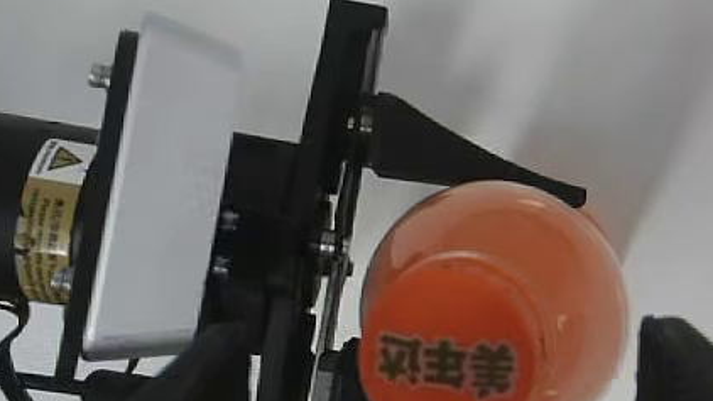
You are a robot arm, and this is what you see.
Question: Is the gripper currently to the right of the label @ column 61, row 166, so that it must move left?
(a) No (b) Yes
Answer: (b)

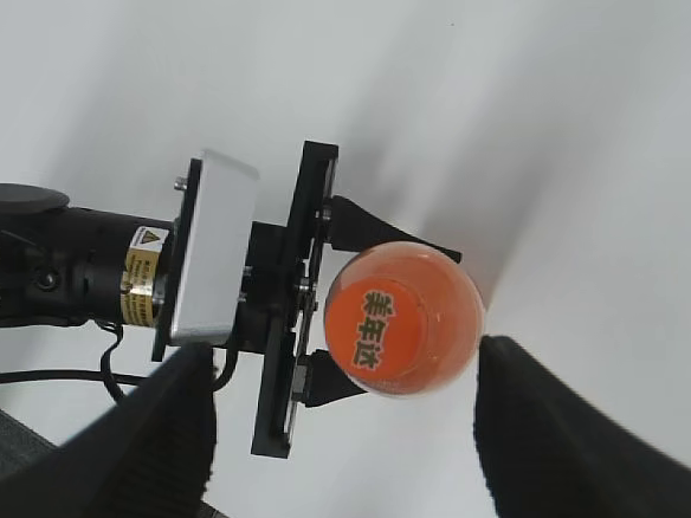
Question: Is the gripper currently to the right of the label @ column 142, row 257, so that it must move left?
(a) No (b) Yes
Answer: (b)

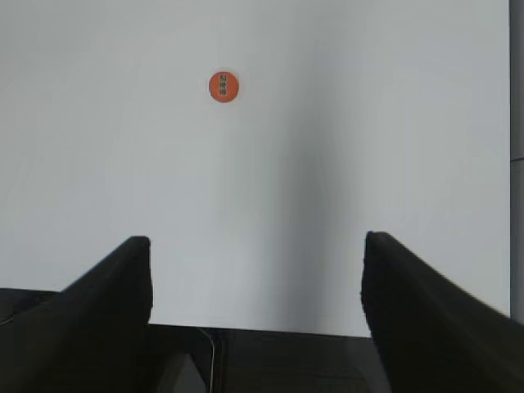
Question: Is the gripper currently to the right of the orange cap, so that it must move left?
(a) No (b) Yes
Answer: (b)

